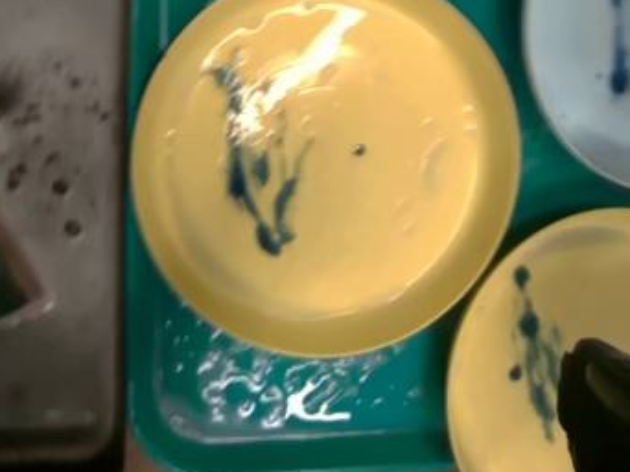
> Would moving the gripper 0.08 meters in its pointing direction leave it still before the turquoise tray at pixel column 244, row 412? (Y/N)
Y
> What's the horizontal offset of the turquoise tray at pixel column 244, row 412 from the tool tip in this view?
Left: 0.015 meters
